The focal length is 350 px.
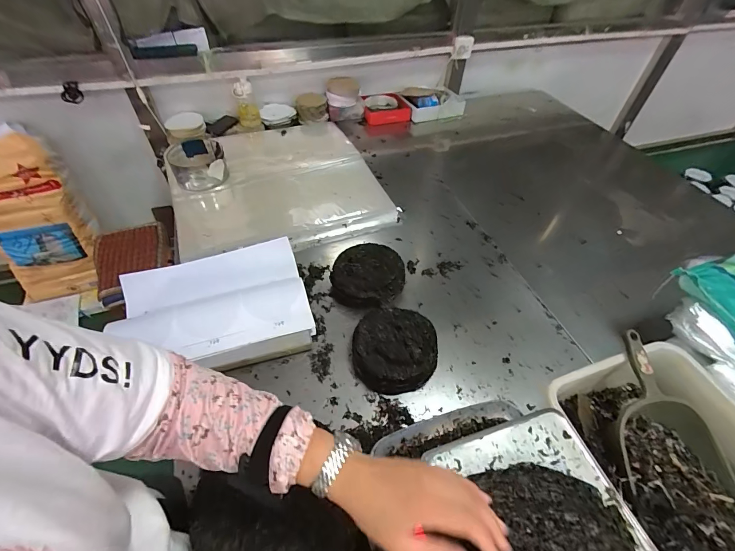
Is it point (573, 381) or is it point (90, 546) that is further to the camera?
point (573, 381)

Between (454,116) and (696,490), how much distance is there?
171.6 cm

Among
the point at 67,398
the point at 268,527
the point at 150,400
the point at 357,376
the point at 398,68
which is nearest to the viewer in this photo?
the point at 67,398

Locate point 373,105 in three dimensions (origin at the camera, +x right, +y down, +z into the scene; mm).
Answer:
(30, -847, 1742)

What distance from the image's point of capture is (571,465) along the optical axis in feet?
1.597

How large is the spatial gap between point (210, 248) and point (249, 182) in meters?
0.289

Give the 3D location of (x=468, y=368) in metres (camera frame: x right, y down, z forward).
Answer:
(0.259, 0.239, 0.895)

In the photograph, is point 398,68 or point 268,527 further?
point 398,68

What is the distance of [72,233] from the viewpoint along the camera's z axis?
1.517 meters

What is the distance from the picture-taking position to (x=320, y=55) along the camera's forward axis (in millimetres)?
1401

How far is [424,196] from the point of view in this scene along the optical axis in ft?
4.992

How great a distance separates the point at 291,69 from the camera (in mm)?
1436

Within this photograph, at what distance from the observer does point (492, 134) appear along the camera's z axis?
2147mm

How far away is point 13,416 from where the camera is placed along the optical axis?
209mm

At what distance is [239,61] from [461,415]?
1478 mm

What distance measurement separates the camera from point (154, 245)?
1355 millimetres

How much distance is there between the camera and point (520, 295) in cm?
105.4

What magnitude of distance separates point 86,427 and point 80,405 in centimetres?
1.8

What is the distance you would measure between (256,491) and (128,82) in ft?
4.989

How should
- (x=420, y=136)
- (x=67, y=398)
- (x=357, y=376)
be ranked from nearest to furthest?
(x=67, y=398)
(x=357, y=376)
(x=420, y=136)

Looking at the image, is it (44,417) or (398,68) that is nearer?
(44,417)

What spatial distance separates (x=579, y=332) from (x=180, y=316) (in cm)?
111.5

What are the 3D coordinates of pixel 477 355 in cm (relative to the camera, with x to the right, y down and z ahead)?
(28.9, 21.0, 92.0)
